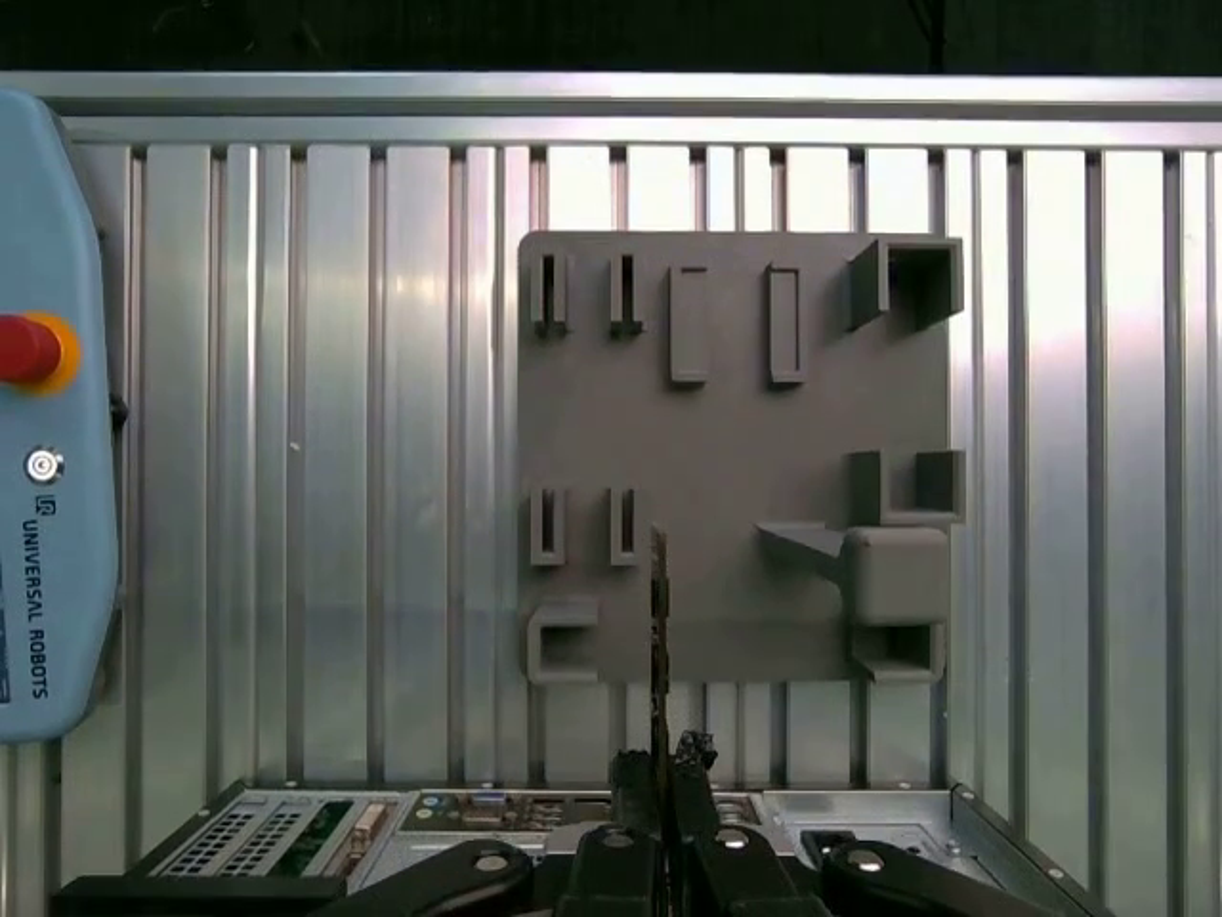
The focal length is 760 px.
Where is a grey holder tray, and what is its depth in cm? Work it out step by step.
Position in the image: (728, 390)
Edges: (740, 235), (740, 681)
Size in pixels = 681 − 235 = 446 px
Actual size ≈ 21.5 cm
Distance = focal length × actual size ÷ size in pixels = 760 × 21.5 ÷ 446 = 36.6 cm
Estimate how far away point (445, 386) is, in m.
0.370
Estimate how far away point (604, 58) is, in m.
1.195
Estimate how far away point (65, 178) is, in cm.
33.5
